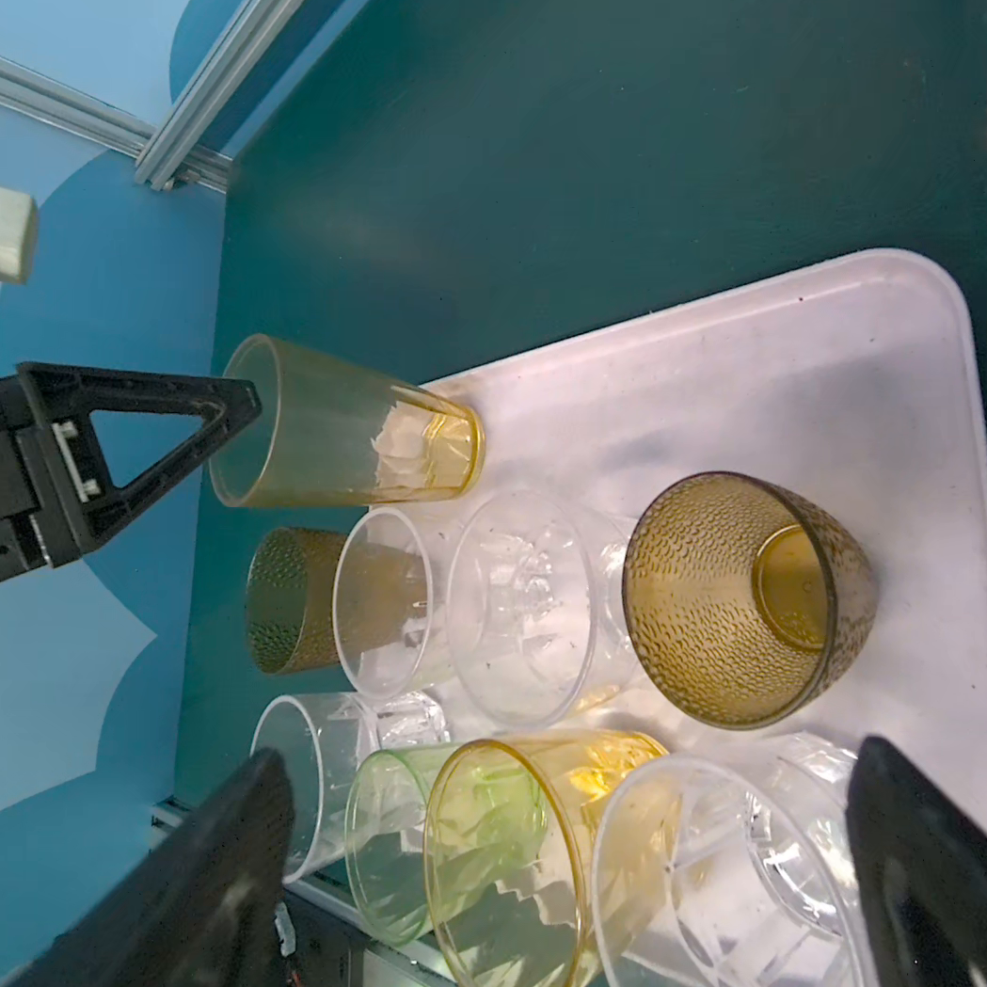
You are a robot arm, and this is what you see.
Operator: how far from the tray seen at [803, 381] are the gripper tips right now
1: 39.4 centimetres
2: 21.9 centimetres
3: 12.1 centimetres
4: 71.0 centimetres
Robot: 2
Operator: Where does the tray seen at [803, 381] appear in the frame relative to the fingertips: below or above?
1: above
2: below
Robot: 1
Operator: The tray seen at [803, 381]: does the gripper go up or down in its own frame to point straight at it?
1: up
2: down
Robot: 2
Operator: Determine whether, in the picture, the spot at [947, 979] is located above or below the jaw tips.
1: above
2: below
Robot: 2
